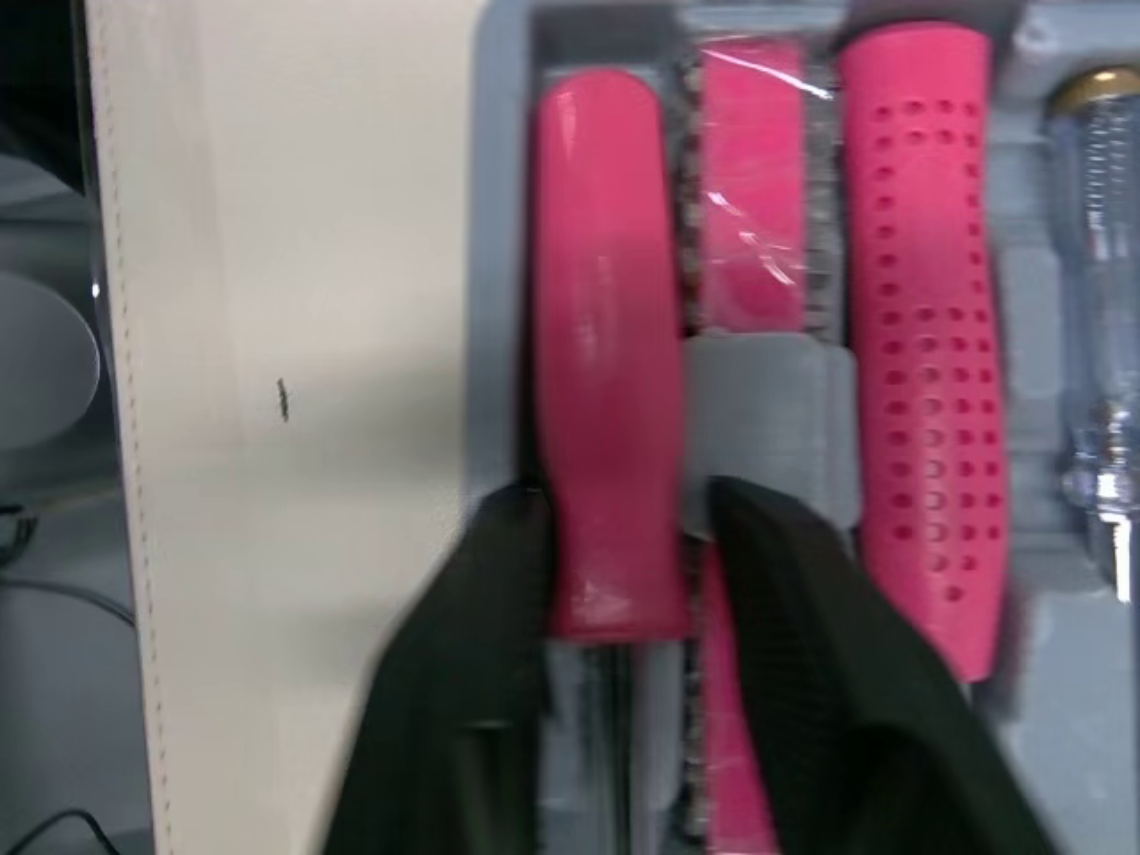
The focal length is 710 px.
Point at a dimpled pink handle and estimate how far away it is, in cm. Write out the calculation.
Position in the image: (916, 79)
Opposite edges: (859, 356), (996, 350)
Apparent span = sqrt((996 - 859)^2 + (356 - 350)^2) = 137 px
True span: about 2.0 cm
Distance from the camera = focal length * true span / apparent span = 710 * 2.0 / 137 = 10.4 cm
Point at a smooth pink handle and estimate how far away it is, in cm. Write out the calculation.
Position in the image: (608, 312)
Opposite edges: (602, 70), (614, 641)
Apparent span = sqrt((614 - 602)^2 + (641 - 70)^2) = 571 px
True span: about 8.0 cm
Distance from the camera = focal length * true span / apparent span = 710 * 8.0 / 571 = 9.9 cm
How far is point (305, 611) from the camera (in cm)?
13.2
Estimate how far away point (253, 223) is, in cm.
13.7
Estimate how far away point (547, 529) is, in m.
0.090
